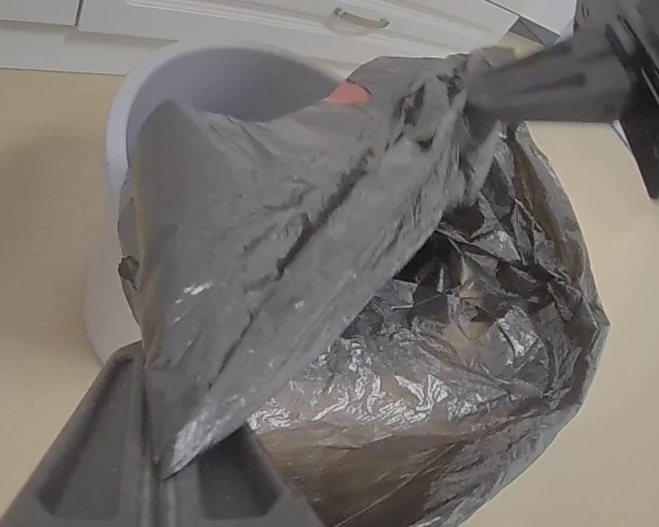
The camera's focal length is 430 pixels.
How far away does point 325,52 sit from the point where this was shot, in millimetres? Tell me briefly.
Measured from the camera, point 325,52 is 621 millimetres away.
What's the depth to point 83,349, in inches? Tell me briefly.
Seen from the camera, point 83,349 lies at a depth of 13.6 inches.
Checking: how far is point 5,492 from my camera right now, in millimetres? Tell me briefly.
The depth of point 5,492 is 267 millimetres.
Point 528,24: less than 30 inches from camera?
no
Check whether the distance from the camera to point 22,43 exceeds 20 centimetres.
yes
